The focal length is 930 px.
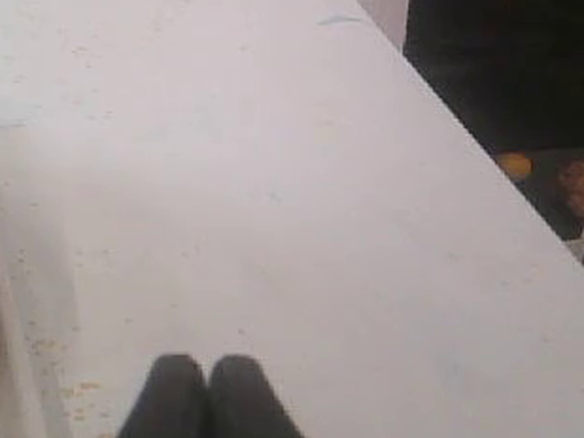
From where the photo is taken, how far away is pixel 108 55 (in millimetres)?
541

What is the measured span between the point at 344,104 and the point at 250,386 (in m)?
0.425

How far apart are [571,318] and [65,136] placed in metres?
0.253

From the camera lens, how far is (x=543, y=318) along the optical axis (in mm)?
400

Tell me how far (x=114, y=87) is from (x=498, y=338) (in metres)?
0.251

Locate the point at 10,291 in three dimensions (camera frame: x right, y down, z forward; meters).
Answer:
(-0.113, 0.029, 0.365)

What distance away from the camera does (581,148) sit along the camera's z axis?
5.419ft

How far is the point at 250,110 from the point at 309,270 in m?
0.134

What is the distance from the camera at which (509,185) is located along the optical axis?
475 mm

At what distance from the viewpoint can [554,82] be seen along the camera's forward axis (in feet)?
5.970

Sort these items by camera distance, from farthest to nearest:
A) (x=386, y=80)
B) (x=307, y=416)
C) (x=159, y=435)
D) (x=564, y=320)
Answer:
(x=386, y=80) > (x=564, y=320) > (x=307, y=416) > (x=159, y=435)

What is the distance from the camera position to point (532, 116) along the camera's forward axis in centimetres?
171.5

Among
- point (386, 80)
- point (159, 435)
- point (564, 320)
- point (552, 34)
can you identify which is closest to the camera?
point (159, 435)

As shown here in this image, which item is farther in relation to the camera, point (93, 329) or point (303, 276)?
point (303, 276)

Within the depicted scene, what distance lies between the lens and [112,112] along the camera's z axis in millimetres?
491

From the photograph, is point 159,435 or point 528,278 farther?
point 528,278

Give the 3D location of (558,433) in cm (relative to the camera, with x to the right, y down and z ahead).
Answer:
(9.4, 7.6, 35.1)

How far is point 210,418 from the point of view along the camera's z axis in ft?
0.324

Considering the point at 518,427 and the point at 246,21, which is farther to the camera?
the point at 246,21

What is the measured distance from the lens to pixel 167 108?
1.640ft

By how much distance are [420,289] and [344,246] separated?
0.039m

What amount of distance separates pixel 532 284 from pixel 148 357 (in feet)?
0.558

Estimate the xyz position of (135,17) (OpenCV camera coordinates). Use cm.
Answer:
(-10.0, -12.9, 58.6)
